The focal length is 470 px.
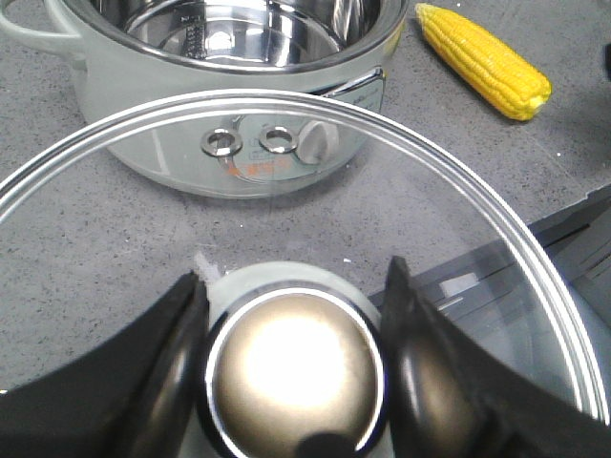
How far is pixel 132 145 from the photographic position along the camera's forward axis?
30.9 centimetres

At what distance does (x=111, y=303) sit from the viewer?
1.008ft

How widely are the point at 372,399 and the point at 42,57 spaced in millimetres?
458

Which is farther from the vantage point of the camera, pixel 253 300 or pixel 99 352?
pixel 253 300

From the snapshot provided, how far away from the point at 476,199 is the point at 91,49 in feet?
0.747

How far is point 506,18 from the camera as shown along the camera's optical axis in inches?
23.33

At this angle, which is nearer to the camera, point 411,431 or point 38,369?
point 411,431

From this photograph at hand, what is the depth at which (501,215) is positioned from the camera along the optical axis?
18.8 cm

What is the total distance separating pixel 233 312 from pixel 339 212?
11.03 inches

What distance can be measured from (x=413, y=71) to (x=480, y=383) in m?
0.468

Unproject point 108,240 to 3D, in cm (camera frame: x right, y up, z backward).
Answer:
(-14.0, -2.3, -33.3)

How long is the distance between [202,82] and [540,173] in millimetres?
329

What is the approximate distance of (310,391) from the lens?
97 mm

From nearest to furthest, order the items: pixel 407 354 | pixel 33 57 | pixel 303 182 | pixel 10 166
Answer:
pixel 407 354, pixel 303 182, pixel 10 166, pixel 33 57

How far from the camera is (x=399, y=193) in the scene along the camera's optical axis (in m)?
0.401

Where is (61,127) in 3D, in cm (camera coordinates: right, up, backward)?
(-20.1, 6.6, -38.8)

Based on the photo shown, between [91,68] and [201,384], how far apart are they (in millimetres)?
249

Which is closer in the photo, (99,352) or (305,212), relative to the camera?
(99,352)

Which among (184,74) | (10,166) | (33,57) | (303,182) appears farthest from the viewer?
(33,57)

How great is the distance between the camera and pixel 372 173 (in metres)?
0.410

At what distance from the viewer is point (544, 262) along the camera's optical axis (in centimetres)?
17.6

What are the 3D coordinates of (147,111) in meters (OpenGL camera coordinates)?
(-0.062, 0.038, -0.184)

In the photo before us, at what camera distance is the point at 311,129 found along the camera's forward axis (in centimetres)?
28.1
